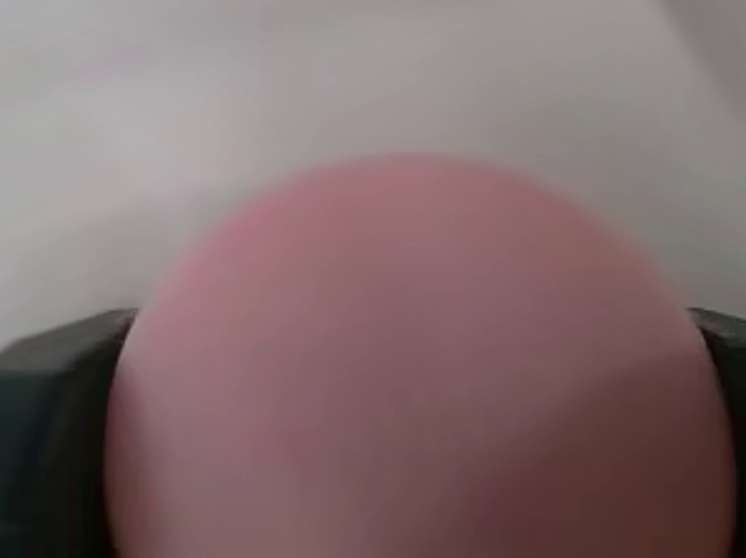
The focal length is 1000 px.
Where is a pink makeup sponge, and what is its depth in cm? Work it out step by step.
Pixel: (419, 479)
Edges: (108, 470), (732, 470)
Size in the image = 732 - 108 = 624 px
True size: about 5.3 cm
Depth = focal length * true size / size in the image = 1000 * 5.3 / 624 = 8.5 cm
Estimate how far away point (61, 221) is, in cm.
10.8
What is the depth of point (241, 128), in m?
0.113
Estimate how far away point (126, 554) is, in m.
0.082
